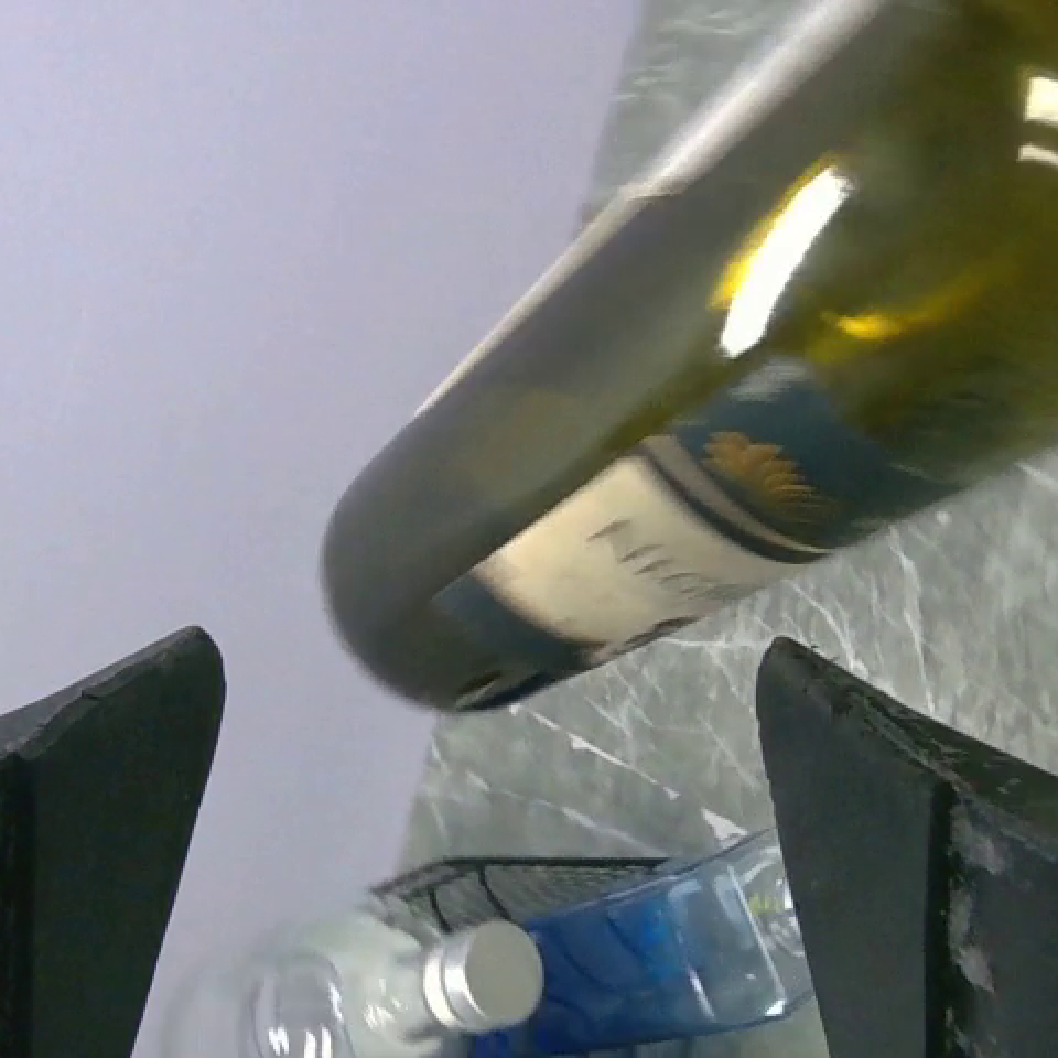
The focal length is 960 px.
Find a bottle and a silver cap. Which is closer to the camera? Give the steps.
Bottle: at (992, 210), depth ≈ 11.2 cm
Silver cap: at (486, 959), depth ≈ 31.9 cm
Compare the depths: 11.2 < 31.9
Closer to the camera: bottle
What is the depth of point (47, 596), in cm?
56.4
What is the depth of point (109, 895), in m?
0.107
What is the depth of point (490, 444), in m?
0.176
